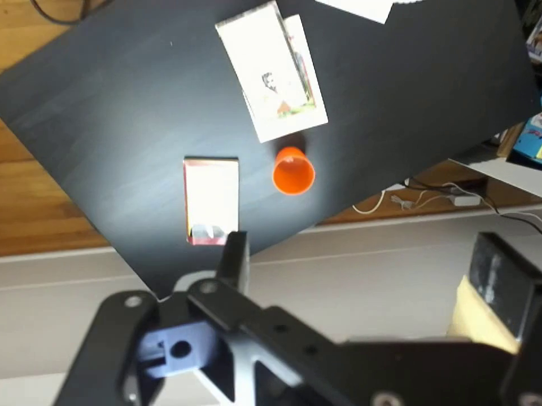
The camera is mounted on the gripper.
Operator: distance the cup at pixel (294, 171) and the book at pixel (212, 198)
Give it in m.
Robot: about 0.175 m
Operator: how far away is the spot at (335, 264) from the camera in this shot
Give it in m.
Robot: about 1.196 m
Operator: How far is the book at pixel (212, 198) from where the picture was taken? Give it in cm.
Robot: about 84.6 cm
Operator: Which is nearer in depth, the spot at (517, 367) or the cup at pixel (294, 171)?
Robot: the spot at (517, 367)
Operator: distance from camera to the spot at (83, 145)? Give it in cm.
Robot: about 80.2 cm
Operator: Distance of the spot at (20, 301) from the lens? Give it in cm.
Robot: about 123.3 cm
